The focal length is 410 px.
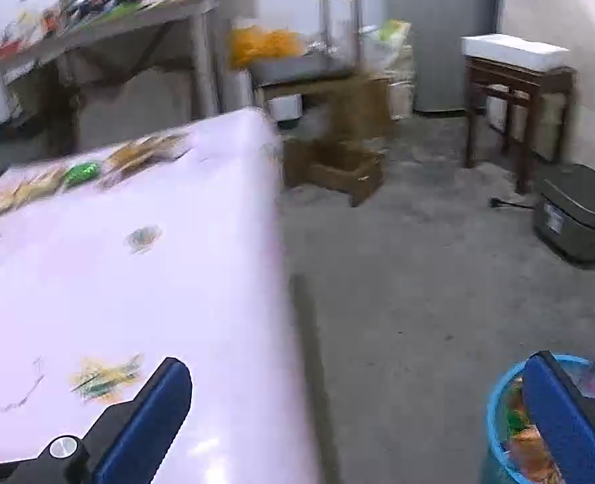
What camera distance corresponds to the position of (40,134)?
1306 millimetres

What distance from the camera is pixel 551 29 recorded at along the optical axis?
1.266m

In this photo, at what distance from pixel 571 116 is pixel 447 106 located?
0.779 meters

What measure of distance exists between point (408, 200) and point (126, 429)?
53.79 inches

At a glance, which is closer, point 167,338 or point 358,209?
point 167,338

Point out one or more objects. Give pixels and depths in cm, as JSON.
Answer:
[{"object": "grey concrete floor", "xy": [425, 286], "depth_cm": 101.9}]

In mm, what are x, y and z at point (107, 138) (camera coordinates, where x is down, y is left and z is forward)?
(-425, 801, 1555)

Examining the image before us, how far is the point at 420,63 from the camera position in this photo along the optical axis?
1847 millimetres

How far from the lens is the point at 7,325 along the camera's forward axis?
1.120 ft

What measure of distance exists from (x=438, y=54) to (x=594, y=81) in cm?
86.2

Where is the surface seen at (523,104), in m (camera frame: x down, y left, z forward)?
(-0.459, -0.730, 1.157)

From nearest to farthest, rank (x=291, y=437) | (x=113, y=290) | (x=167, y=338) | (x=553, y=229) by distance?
(x=291, y=437)
(x=167, y=338)
(x=113, y=290)
(x=553, y=229)

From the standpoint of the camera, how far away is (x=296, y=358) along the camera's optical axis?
1.077 feet

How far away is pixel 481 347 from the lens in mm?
831

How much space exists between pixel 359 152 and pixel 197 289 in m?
1.217

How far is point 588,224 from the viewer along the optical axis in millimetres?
903

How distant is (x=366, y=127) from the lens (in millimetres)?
1794

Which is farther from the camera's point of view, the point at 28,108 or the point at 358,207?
the point at 28,108
